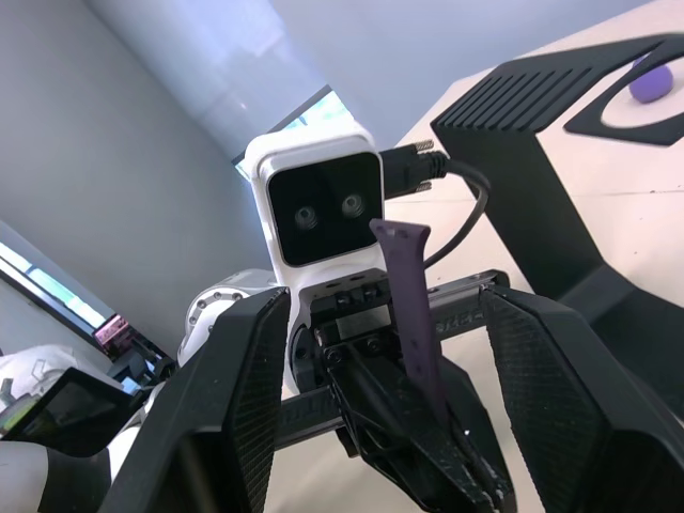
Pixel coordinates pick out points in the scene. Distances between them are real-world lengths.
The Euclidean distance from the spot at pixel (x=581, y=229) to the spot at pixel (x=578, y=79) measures 16 cm.
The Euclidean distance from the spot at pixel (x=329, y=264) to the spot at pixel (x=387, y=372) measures 6 cm.
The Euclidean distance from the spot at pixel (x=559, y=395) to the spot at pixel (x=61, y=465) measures 33 cm.
